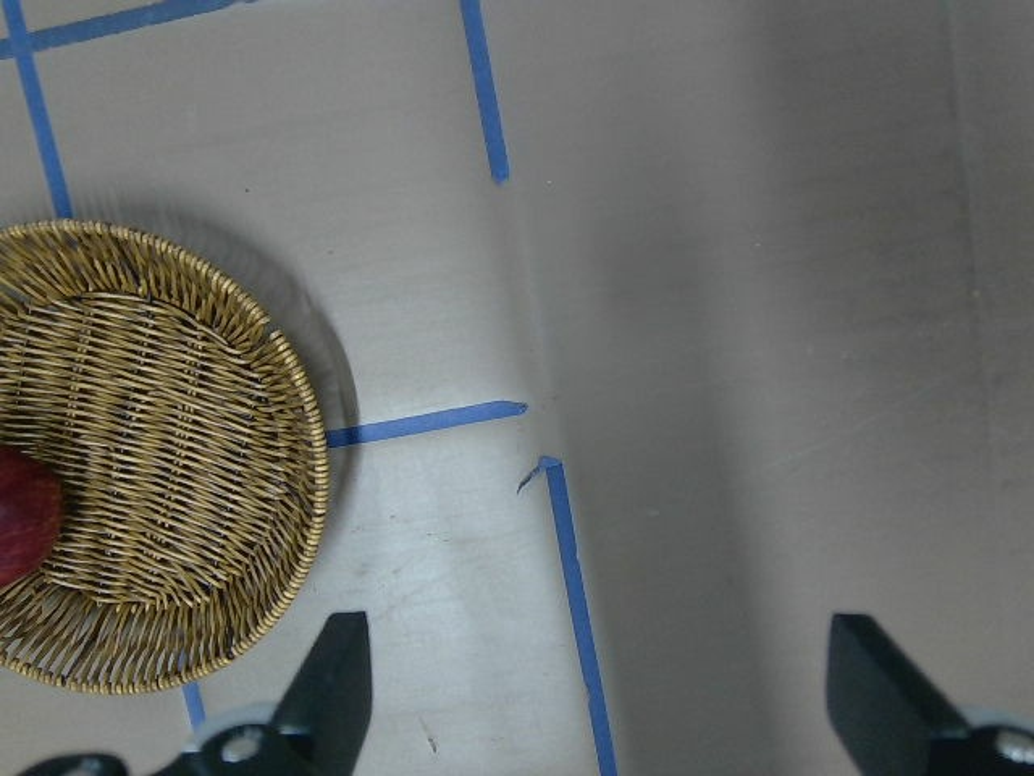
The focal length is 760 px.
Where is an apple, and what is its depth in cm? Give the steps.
Position in the image: (29, 489)
Edge pixels: (30, 458), (30, 573)
Apparent size = 573 - 458 = 115 px
Physical size: about 5.9 cm
Distance from the camera = focal length * physical size / apparent size = 760 * 5.9 / 115 = 39.0 cm
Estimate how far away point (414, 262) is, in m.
0.405
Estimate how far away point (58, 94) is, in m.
0.397
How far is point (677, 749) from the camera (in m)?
0.442
